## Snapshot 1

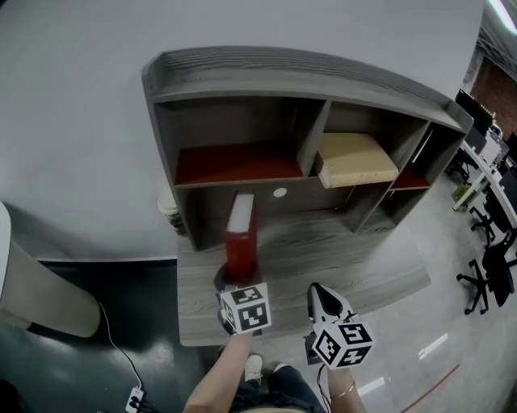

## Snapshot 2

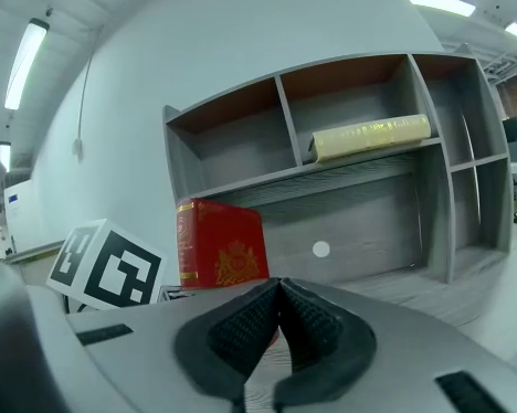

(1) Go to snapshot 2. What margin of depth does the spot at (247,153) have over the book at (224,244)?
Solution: About 0.202 meters
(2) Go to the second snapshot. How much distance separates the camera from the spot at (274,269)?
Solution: About 0.491 meters
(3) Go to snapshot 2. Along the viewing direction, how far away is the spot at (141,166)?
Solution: About 0.605 meters
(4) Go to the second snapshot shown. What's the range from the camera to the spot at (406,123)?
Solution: About 0.192 meters
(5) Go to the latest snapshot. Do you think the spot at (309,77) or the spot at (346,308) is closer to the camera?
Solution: The spot at (346,308)
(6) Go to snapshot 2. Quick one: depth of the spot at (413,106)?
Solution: About 0.238 meters
